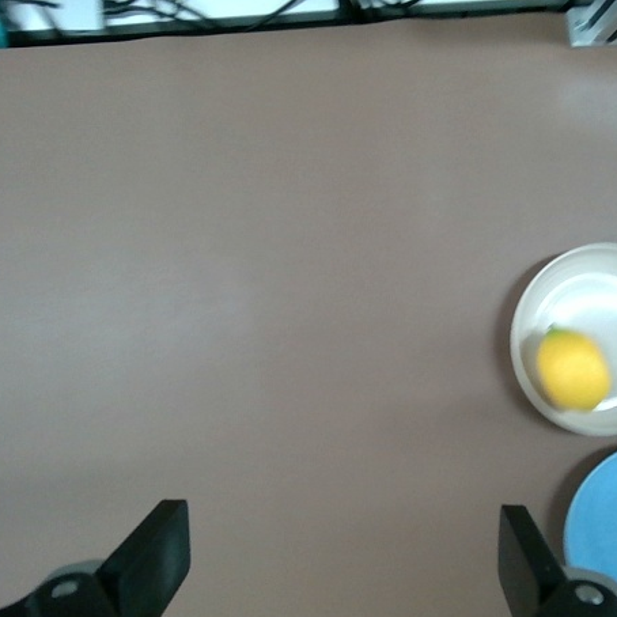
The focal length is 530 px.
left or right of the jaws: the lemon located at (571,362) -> Right.
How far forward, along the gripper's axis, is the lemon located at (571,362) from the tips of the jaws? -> Roughly 35cm.
